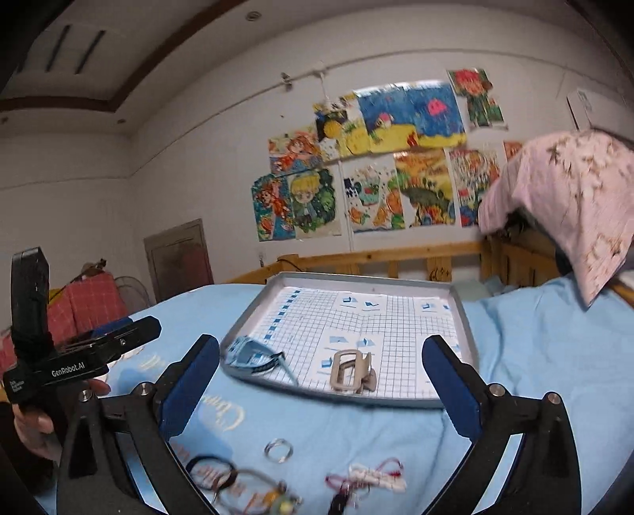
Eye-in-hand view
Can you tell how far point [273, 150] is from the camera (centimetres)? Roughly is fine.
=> 125
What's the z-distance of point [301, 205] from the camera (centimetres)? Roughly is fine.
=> 126
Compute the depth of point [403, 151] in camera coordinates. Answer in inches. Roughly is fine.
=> 40
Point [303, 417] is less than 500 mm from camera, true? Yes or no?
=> yes
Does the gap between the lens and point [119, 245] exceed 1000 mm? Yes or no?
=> yes
